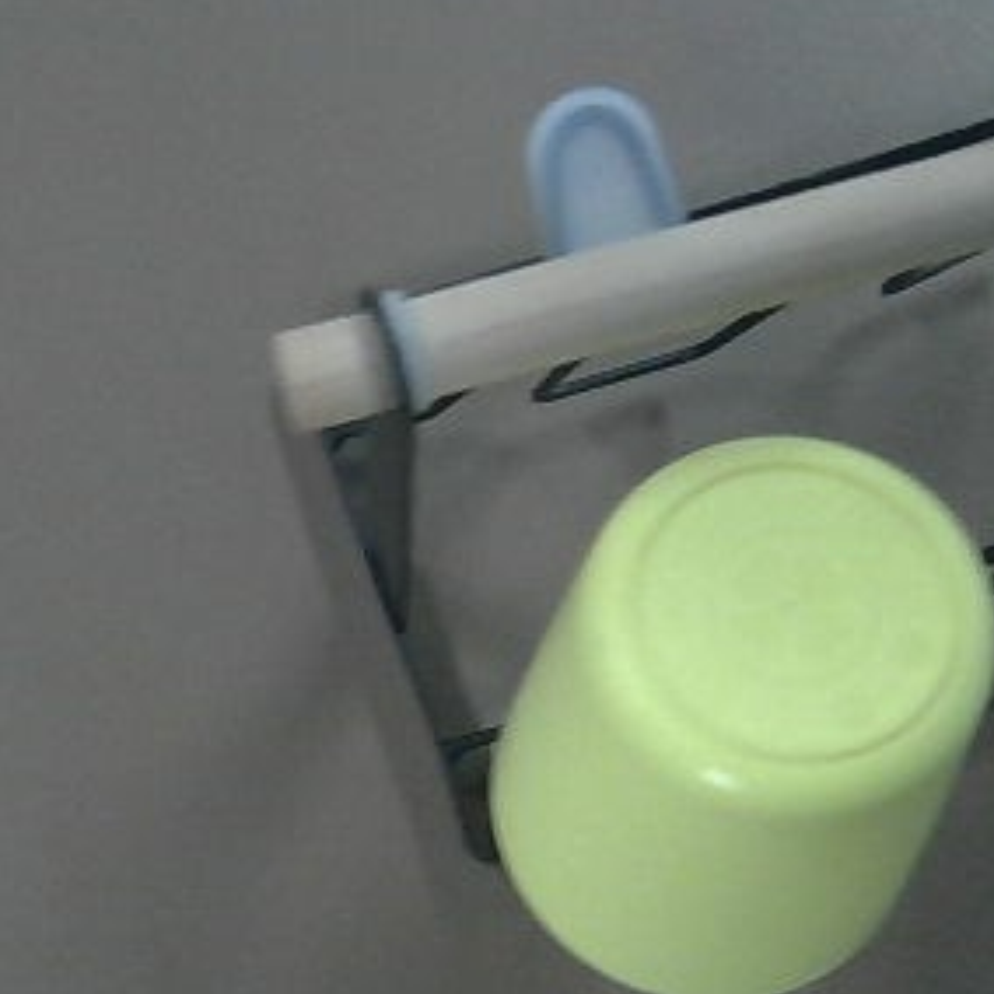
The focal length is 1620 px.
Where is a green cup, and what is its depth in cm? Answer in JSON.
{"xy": [754, 698], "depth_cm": 21.7}
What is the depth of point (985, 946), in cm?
37.0
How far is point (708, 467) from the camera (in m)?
0.232
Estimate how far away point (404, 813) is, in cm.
37.8
